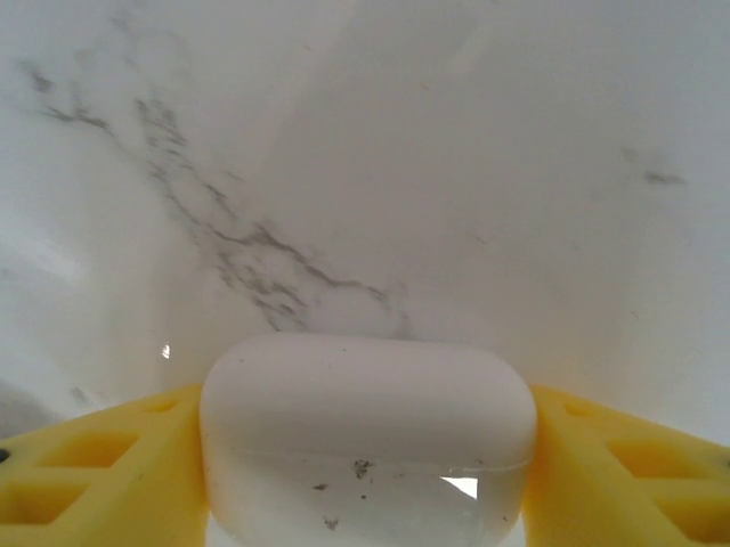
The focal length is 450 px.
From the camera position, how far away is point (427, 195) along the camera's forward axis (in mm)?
79

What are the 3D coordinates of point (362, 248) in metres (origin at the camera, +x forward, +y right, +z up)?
(0.082, 0.000, 0.004)

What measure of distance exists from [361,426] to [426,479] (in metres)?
0.01

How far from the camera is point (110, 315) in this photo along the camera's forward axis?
0.286 ft

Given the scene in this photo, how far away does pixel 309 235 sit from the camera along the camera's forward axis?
8.1 centimetres

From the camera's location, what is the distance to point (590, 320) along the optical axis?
0.278 ft

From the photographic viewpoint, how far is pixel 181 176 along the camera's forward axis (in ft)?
0.26

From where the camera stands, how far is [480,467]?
7.1 centimetres

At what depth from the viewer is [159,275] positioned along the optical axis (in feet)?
0.28

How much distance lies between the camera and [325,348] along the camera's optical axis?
0.251 feet

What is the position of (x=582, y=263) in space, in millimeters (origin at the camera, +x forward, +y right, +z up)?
(81, 40, 2)

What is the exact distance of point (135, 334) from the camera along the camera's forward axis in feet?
0.29

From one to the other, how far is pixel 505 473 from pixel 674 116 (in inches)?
2.57

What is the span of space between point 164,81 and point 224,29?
0.01m

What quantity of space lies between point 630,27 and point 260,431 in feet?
0.28

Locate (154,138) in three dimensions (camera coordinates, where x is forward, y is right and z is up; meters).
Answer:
(0.077, -0.036, 0.023)

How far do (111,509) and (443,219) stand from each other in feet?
0.21

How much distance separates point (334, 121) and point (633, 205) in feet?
0.18
